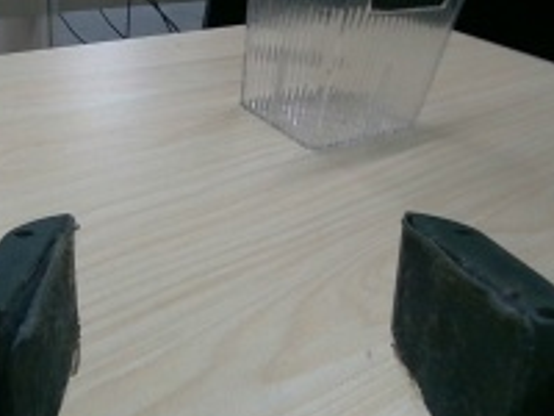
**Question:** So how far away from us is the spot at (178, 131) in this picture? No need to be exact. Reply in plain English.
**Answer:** The camera's distance to the spot at (178, 131) comes out to 371 millimeters.

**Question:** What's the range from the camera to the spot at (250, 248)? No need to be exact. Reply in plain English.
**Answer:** Seen from the camera, the spot at (250, 248) lies at a depth of 280 millimeters.

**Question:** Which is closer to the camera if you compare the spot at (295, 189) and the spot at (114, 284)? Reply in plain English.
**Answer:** In the comparison between the spot at (295, 189) and the spot at (114, 284), the closer to the camera is the spot at (114, 284).

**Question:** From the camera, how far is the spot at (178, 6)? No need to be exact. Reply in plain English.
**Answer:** The z-distance from the camera to the spot at (178, 6) is 1839 millimeters.

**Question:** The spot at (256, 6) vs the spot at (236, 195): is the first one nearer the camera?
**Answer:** No

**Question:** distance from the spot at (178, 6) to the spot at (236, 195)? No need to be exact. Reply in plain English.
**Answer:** The actual distance between the spot at (178, 6) and the spot at (236, 195) is close to 1665 millimeters.

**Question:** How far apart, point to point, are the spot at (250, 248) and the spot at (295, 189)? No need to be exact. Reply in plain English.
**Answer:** The spot at (250, 248) and the spot at (295, 189) sit about 65 millimeters from each other.

